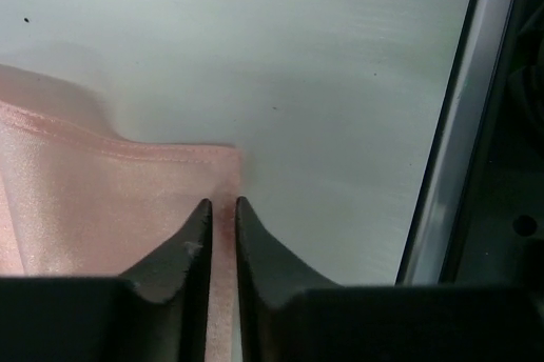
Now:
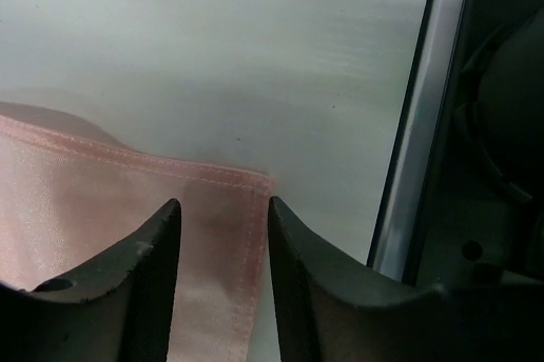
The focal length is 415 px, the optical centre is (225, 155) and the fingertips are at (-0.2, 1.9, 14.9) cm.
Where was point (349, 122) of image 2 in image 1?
[391, 90]
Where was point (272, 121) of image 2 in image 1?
[308, 91]
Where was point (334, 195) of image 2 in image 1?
[374, 166]
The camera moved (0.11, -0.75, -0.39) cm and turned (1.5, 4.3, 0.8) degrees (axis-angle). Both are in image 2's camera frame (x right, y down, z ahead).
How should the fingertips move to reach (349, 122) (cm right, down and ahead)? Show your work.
In image 1: (391, 90)
Lens distortion: small
With the camera's turn undone = (391, 90) rotated by (-1.5, -4.3, -0.8) degrees = (355, 101)
Disparity in y = 101 - 122 = -21 px
Pixels from centre = 101 - 155 = -54 px
Depth = (focal length * move down - pixels from centre * move ahead) / disparity = (415 * (-0.75) - (-54) * (-0.39)) / (-21) = (-311.25 - 21.06) / (-21) = -332.31 / (-21) = 15.8 cm
Right of the camera = (x - centre x) * depth / focal length = (349 - 225) * 15.8 / 415 = 4.7 cm
Down from the camera = (y - centre y) * depth / focal length = (122 - 155) * 15.8 / 415 = -1.3 cm
From the fingertips = (right, down, depth) - fingertips = (4.7, -1.3, 15.8) - (-0.2, 1.9, 14.9) = (4.9, -3.2, 0.9) cm
Between the fingers? no
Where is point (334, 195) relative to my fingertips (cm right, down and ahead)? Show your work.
In image 1: (374, 166)
Lens distortion: small
With the camera's turn undone = (374, 166) rotated by (-1.5, -4.3, -0.8) degrees = (340, 175)
Disparity in y = 175 - 195 = -20 px
Pixels from centre = 175 - 155 = 20 px
Depth = (focal length * move down - pixels from centre * move ahead) / disparity = (415 * (-0.75) - 20 * (-0.39)) / (-20) = (-311.25 - (-7.8)) / (-20) = -303.45 / (-20) = 15.2 cm
Right of the camera = (x - centre x) * depth / focal length = (334 - 225) * 15.2 / 415 = 4.0 cm
Down from the camera = (y - centre y) * depth / focal length = (195 - 155) * 15.2 / 415 = 1.5 cm
From the fingertips = (right, down, depth) - fingertips = (4.0, 1.5, 15.2) - (-0.2, 1.9, 14.9) = (4.2, -0.4, 0.3) cm
Between the fingers? maybe
